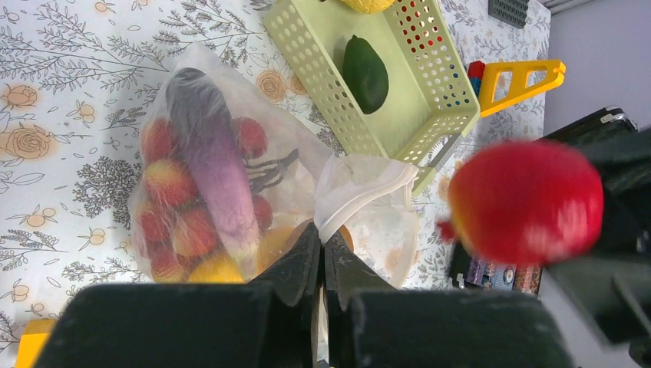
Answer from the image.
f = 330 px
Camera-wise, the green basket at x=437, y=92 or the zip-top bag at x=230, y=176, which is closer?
the zip-top bag
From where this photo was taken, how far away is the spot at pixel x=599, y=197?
roughly 15.4 centimeters
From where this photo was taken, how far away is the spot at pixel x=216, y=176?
roughly 23.0 centimeters
